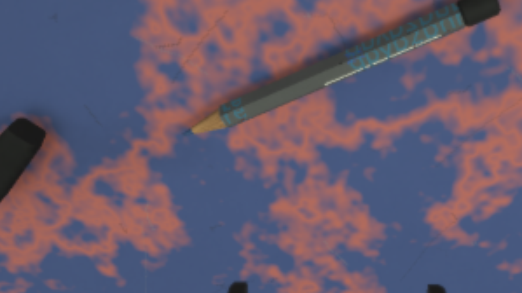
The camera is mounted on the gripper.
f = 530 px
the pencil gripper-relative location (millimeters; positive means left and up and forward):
-4, 19, 78
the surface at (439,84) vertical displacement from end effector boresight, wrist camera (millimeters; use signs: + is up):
7
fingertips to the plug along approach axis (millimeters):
77
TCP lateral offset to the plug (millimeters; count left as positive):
121
